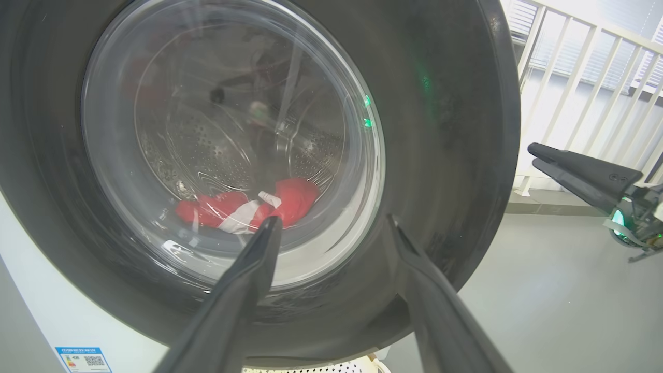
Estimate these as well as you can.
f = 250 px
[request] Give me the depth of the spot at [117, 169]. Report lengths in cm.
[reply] 29.4 centimeters
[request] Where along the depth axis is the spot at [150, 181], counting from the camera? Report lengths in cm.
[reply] 34.3 centimeters
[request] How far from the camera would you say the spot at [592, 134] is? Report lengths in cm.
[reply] 146.6 centimeters
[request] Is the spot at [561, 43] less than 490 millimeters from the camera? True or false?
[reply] false
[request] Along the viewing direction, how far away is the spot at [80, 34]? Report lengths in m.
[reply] 0.210 meters
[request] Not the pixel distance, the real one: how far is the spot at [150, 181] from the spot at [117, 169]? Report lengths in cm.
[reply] 5.1 centimeters
